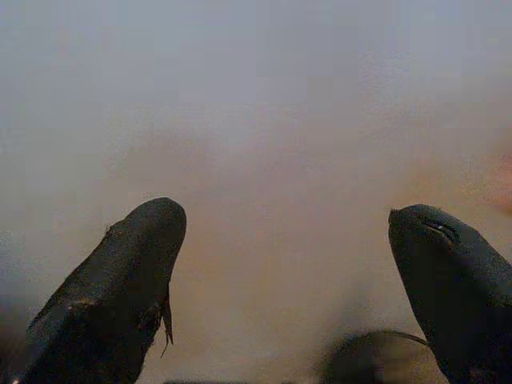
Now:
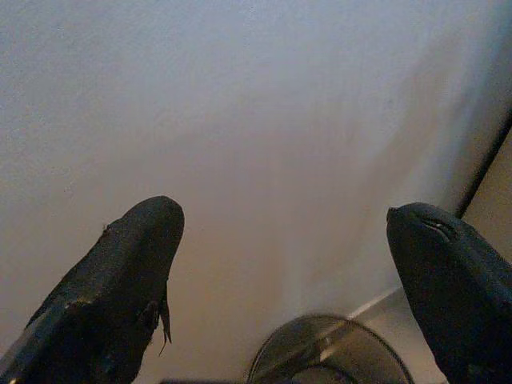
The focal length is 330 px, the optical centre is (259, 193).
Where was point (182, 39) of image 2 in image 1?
[365, 56]
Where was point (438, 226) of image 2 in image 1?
on the gripper
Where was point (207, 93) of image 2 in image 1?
[370, 102]
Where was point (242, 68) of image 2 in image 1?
[407, 83]
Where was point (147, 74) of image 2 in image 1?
[329, 84]
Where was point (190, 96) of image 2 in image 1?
[356, 104]
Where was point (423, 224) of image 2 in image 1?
on the gripper
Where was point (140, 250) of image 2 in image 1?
on the gripper
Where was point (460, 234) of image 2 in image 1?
on the gripper
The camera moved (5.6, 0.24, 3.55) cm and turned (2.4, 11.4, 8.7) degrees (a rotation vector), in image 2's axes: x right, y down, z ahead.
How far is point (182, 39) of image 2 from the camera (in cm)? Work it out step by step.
Same point in image 1: (365, 56)
Lens distortion: small
Corrected for the turn = (365, 56) rotated by (-2.4, -11.4, -8.7) degrees = (276, 68)
Parallax in x = 276 − 182 = 94 px
Pixels from centre = 276 − 259 = 17 px
Depth = (focal length × move right − pixels from centre × move ahead) ÷ parallax = (330 × 5.6 − 17 × 3.55) ÷ 94 = (1848 − 60.35) ÷ 94 = 1787.65 ÷ 94 = 19.0 cm
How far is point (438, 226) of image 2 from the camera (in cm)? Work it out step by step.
Same point in image 1: it moves with the camera, so can't triangulate
Depth by eye ≈ 8.0 cm
